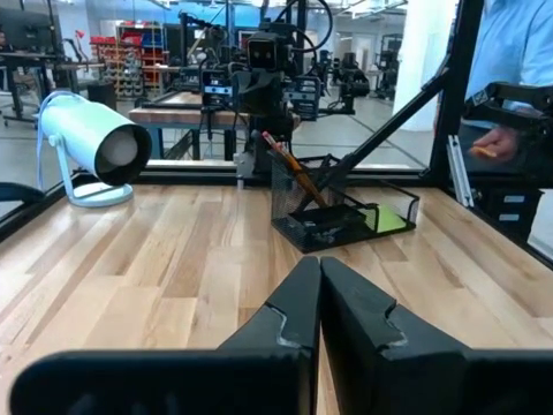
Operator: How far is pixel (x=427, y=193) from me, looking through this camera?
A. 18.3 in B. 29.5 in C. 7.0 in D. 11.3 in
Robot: B.
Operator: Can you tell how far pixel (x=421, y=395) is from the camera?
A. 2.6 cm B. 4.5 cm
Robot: B.
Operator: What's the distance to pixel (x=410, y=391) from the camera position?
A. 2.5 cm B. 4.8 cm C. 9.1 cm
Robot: B.
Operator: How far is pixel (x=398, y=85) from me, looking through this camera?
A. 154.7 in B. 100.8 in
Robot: A.
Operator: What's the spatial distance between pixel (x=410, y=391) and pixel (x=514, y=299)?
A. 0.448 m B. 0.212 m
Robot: A.
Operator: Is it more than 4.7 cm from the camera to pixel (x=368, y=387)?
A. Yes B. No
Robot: A.
